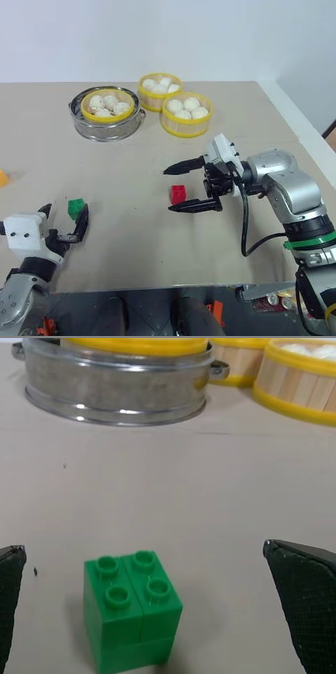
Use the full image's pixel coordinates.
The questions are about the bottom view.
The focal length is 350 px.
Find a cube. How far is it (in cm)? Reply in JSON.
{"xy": [132, 610], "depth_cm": 12.0}
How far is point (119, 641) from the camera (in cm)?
12.4
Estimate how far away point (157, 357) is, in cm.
31.0
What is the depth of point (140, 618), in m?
0.119
